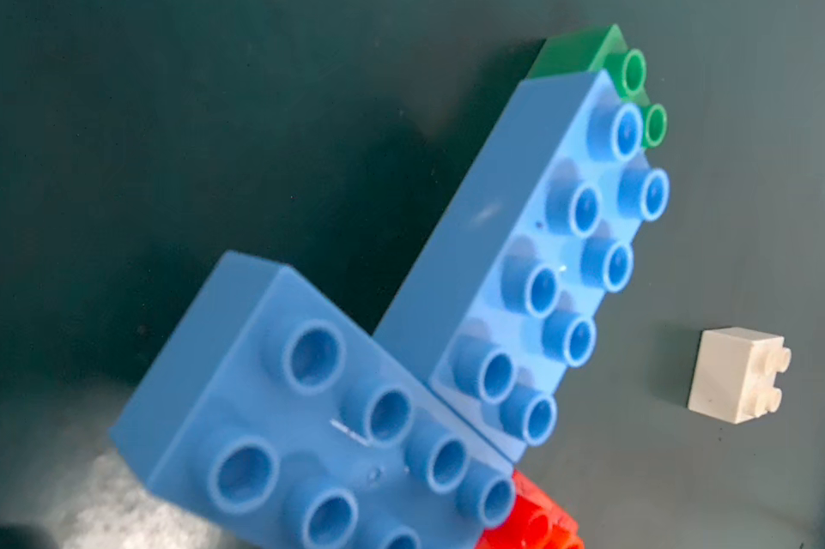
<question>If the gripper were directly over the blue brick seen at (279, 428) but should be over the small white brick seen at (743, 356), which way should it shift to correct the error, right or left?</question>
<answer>right</answer>
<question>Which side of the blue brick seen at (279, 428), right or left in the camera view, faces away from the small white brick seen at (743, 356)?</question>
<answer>left</answer>
